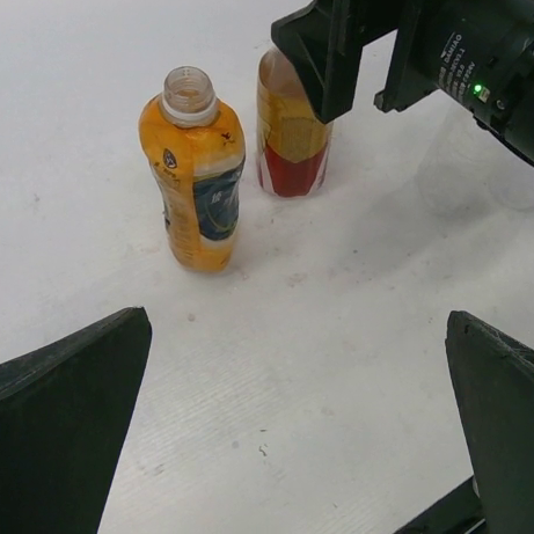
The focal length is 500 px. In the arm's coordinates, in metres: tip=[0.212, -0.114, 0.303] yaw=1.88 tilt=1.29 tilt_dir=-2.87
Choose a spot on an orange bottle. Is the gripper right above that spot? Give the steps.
Orange bottle: at (191, 137)
Where the gripper would land: (265, 419)
Offset right in the picture ~ -0.057 m
Offset up in the picture ~ 0.140 m
Picture right, in the arm's axes = (cos(yaw), sin(yaw)) = (cos(1.88), sin(1.88)) = (-0.304, 0.953)
Picture up, in the arm's axes = (-sin(yaw), cos(yaw)) = (-0.953, -0.304)
Move = offset right * picture right + offset up * picture up = -0.057 * (-0.304, 0.953) + 0.140 * (-0.953, -0.304) = (-0.116, -0.097) m
Goal = tip + move = (0.212, -0.114) + (-0.116, -0.097) = (0.096, -0.211) m
Length of the move = sqrt((-0.116)**2 + (-0.097)**2) = 0.151 m
Lined up (within 0.02 m)? 0.151 >= 0.02, so no
